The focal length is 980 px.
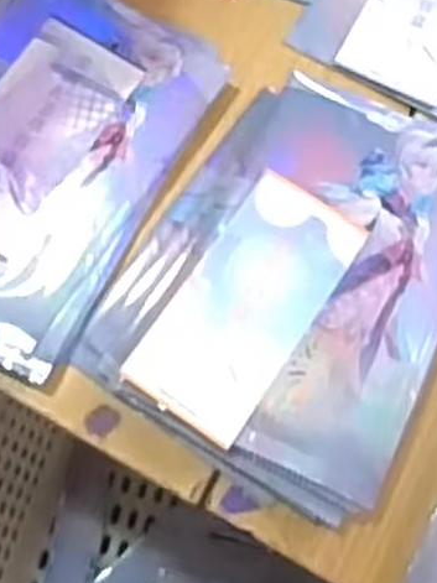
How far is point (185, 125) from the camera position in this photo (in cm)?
49.1

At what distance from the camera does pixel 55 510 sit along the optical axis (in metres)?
0.61

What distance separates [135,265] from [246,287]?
59 mm

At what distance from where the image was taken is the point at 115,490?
2.011 feet

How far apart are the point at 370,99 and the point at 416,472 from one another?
0.18 metres

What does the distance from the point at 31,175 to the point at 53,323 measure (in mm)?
73

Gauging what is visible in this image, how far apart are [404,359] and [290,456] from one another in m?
0.07

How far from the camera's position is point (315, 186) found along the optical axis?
18.70 inches

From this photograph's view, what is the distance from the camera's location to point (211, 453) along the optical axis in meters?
0.46

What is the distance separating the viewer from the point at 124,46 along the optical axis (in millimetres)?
497

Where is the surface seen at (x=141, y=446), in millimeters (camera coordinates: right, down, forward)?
(-34, 68, 466)

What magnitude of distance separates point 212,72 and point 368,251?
123mm

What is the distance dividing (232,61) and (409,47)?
0.10 metres

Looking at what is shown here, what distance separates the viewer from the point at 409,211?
46.9cm

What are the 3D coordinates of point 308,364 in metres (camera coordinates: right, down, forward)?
(0.041, 0.032, 0.454)

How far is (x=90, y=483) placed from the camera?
2.013ft

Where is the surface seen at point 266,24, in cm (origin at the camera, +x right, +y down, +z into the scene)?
(2.6, -14.4, 51.8)

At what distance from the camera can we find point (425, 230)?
0.47 metres
